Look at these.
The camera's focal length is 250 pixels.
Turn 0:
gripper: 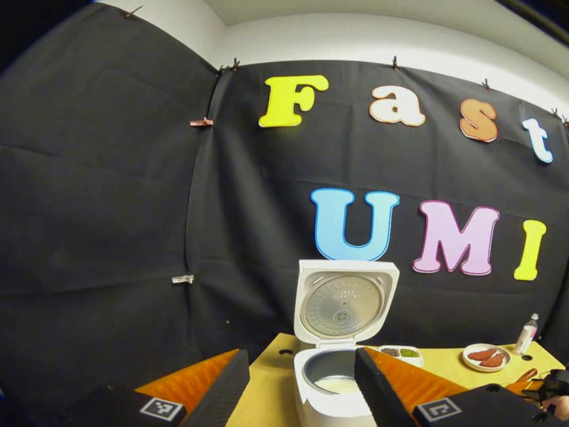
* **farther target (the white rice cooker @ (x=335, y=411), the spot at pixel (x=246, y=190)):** the spot at pixel (x=246, y=190)
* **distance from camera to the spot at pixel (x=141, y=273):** 0.760 m
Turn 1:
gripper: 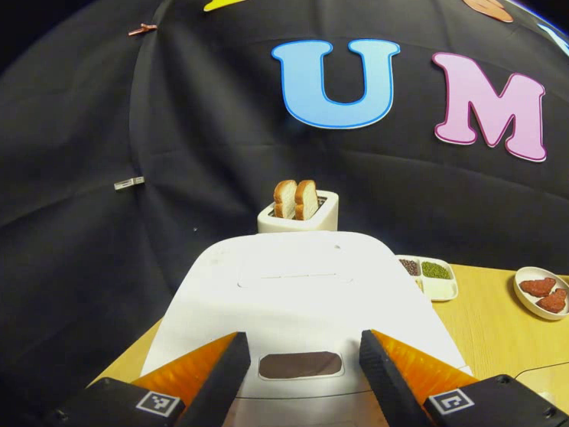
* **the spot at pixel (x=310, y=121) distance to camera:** 0.600 m
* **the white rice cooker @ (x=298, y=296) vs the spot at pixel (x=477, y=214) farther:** the spot at pixel (x=477, y=214)
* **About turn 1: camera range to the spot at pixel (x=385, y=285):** 0.222 m
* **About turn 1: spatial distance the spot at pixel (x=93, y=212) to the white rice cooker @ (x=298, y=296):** 0.756 m
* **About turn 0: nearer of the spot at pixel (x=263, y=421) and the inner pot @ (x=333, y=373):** the spot at pixel (x=263, y=421)
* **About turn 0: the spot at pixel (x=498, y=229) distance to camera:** 0.729 m
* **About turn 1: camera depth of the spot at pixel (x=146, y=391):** 0.061 m
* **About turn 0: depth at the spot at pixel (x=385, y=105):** 0.912 m
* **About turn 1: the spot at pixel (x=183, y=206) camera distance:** 0.820 m
